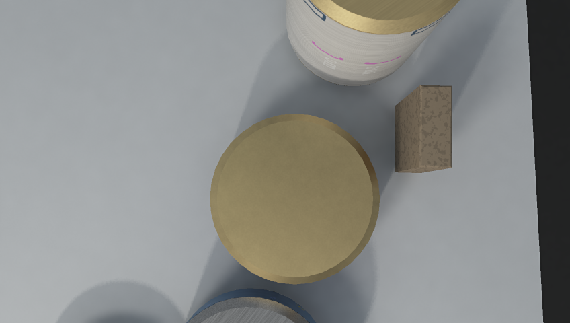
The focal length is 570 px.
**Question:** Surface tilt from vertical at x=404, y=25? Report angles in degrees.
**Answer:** approx. 45°

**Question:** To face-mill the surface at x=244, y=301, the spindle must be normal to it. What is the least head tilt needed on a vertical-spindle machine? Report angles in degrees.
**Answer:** approx. 45°

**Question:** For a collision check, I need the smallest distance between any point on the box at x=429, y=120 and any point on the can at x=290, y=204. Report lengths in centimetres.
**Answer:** approx. 1.5 centimeters

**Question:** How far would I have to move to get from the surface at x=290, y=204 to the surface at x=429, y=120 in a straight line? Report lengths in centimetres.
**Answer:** approx. 7.8 centimeters

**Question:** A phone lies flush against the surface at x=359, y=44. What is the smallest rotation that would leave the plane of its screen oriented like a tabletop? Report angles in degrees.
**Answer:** approx. 90°

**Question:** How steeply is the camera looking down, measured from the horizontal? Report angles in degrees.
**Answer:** approx. 87°

